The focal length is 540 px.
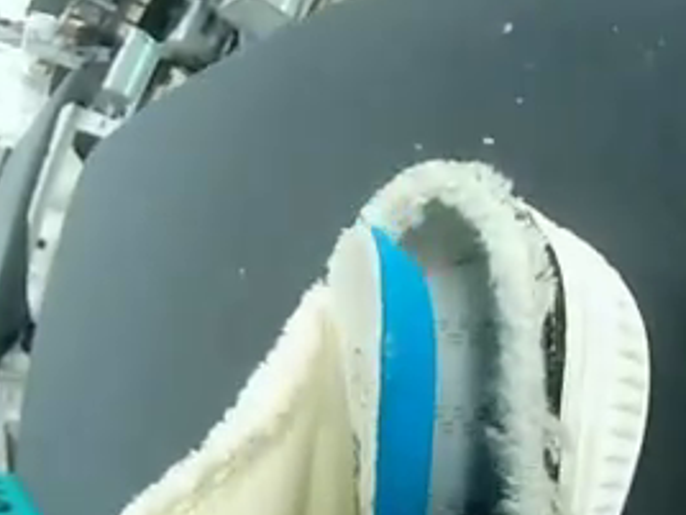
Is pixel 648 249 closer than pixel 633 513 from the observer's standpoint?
No

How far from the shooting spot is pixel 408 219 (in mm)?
123

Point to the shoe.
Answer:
(566, 411)

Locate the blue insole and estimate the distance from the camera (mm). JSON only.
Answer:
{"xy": [398, 383], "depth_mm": 91}

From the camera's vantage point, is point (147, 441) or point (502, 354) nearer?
point (502, 354)

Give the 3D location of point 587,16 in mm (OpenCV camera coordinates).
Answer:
(82, -90, 166)

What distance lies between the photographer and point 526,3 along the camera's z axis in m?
0.188

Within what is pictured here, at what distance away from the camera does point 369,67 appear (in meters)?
0.241

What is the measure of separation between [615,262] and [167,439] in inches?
9.08

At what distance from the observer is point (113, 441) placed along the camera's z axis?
1.025 ft

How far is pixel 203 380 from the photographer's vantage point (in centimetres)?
25.2

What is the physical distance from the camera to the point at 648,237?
128 millimetres

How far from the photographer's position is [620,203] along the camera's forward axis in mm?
136

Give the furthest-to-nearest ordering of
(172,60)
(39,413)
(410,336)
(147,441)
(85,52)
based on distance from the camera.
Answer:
(85,52), (172,60), (39,413), (147,441), (410,336)

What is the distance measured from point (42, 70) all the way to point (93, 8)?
0.811 meters

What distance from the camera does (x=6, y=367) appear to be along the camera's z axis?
1063 millimetres

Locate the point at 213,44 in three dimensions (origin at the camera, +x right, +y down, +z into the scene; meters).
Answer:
(-0.547, -0.917, 2.134)

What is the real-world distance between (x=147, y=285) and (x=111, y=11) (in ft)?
12.112

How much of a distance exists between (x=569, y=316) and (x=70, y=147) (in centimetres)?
127.0
